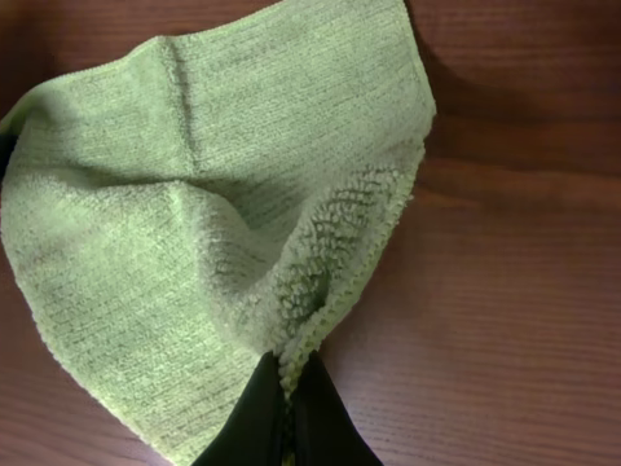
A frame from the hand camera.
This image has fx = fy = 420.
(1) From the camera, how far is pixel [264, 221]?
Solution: Pixel [264, 221] sits about 24.5 cm away.
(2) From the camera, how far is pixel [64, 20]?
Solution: Pixel [64, 20] sits about 28.5 cm away.
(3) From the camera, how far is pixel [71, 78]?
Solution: Pixel [71, 78] sits about 26.9 cm away.
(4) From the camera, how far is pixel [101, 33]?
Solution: Pixel [101, 33] sits about 27.8 cm away.
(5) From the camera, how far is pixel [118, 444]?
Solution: Pixel [118, 444] sits about 25.1 cm away.
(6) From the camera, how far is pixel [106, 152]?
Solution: Pixel [106, 152] sits about 26.4 cm away.
